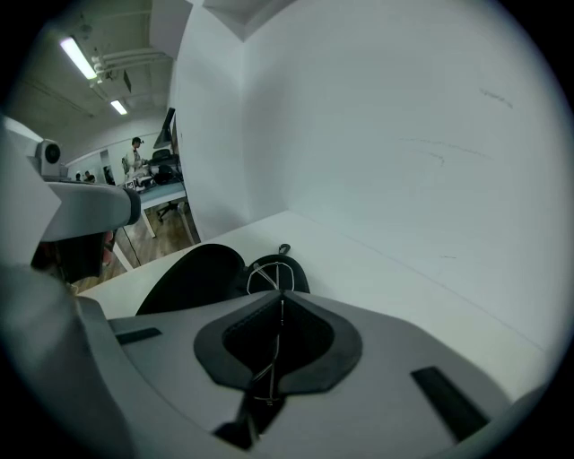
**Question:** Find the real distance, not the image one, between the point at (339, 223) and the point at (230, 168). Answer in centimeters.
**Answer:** Straight line: 39.5 cm.

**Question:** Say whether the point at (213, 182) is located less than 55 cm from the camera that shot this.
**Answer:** yes

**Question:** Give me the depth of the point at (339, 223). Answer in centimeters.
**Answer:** I'd estimate 26.4 cm.

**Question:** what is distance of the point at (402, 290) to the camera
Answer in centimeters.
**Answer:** Close to 16.1 cm.

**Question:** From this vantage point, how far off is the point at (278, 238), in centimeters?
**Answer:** The camera is 25.4 cm from the point at (278, 238).

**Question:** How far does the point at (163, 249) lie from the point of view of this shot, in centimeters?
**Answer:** Around 131.0 cm.

